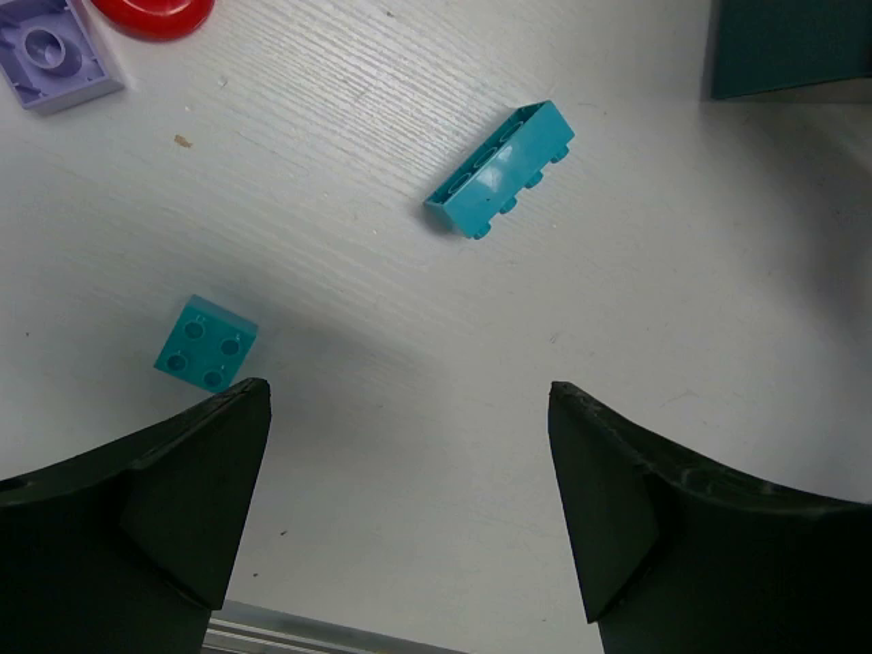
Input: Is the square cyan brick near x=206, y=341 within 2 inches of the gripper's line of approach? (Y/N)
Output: N
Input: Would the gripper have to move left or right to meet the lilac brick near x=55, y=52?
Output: Left
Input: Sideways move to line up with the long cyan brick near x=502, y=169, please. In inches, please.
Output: 1.4 inches right
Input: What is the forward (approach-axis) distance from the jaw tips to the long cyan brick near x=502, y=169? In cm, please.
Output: 11.3 centimeters
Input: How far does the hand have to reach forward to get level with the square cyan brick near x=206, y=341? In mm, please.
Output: 57 millimeters
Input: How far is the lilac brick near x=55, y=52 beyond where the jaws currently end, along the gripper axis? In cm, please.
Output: 11.1 centimeters
